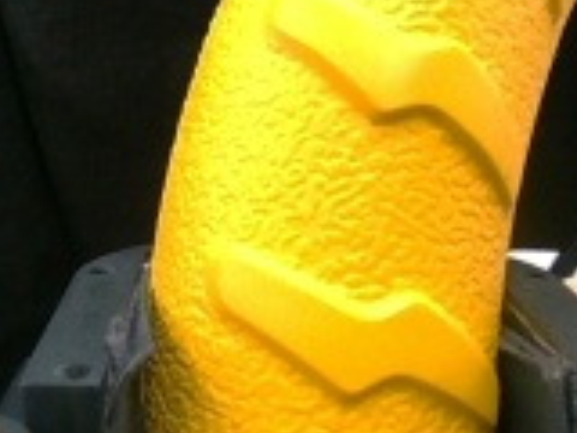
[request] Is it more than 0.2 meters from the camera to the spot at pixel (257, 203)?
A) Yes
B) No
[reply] B)
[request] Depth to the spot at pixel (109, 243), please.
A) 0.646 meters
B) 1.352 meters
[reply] B)
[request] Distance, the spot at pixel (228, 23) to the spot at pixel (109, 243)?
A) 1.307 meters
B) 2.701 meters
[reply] A)
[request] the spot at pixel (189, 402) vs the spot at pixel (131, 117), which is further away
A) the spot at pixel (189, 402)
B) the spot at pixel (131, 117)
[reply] B)
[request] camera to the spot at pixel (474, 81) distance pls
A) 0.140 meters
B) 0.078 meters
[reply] B)
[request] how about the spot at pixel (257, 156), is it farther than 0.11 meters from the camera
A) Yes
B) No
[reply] B)
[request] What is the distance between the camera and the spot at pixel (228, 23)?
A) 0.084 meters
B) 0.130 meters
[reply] A)
